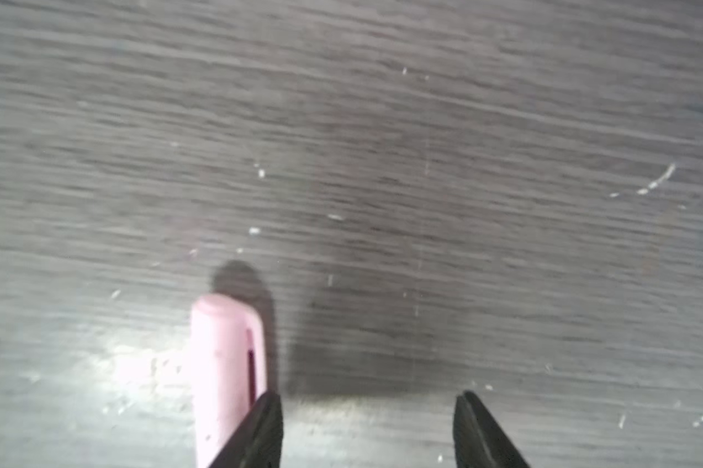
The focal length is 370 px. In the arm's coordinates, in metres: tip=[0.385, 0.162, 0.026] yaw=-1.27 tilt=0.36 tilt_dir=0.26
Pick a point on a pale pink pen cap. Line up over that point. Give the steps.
Pale pink pen cap: pixel (222, 380)
Going straight down, the gripper lands at: (366, 383)
Offset right in the image ≈ -0.038 m
Offset up in the image ≈ 0.005 m
Image right, in the arm's axes = (cos(yaw), sin(yaw)) = (cos(-1.27), sin(-1.27)) = (0.296, -0.955)
Image up, in the arm's axes = (-sin(yaw), cos(yaw)) = (0.955, 0.296)
Move = offset right × image right + offset up × image up = -0.038 × (0.296, -0.955) + 0.005 × (0.955, 0.296) = (-0.006, 0.038) m
New position = tip + move = (0.385, 0.162) + (-0.006, 0.038) = (0.379, 0.200) m
Distance to move = √((-0.006)² + 0.038²) = 0.038 m
Lined up to begin with (within 0.02 m)? 0.038 ≥ 0.02, so no
